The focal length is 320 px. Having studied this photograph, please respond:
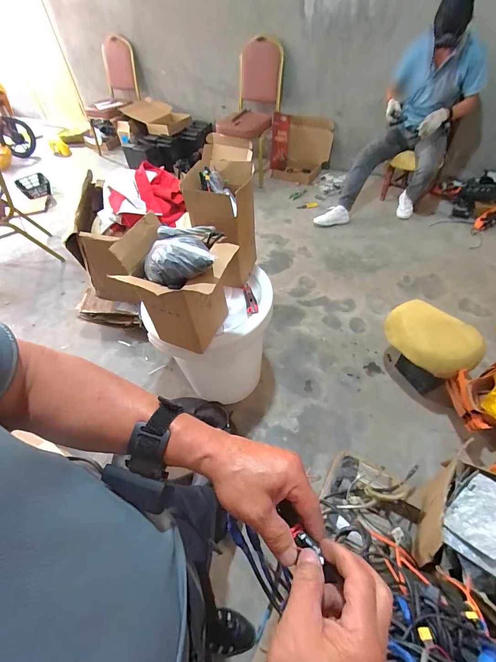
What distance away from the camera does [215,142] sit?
2478mm

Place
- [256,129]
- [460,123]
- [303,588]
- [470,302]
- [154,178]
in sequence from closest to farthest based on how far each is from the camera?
[303,588] < [154,178] < [470,302] < [460,123] < [256,129]

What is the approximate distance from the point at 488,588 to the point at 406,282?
1377 mm

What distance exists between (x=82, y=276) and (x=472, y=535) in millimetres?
2161

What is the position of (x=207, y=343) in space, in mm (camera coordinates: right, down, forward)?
(-124, 37, 966)

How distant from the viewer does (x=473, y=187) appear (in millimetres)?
2118

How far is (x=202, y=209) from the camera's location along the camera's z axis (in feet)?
3.096

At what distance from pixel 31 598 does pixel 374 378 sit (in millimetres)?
1477

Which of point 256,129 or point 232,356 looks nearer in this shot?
point 232,356

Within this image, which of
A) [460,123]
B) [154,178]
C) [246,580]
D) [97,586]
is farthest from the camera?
[460,123]

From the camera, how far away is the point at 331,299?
1771 mm

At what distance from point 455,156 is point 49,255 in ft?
9.204

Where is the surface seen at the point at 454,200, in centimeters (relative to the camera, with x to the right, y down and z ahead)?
(140.7, -88.7, 216.8)

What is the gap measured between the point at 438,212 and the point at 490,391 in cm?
143.9

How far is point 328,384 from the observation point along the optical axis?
4.800 ft

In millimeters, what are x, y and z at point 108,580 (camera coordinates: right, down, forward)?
(-97, 174, 221)

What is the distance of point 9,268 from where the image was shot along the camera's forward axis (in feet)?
6.723

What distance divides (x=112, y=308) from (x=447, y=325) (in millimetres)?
1471

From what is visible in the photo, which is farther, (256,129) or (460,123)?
(256,129)

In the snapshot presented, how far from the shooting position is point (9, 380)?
0.887ft

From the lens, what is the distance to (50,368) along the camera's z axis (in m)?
0.311

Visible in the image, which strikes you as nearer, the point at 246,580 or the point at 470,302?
the point at 246,580

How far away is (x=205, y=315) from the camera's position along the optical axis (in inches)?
35.46
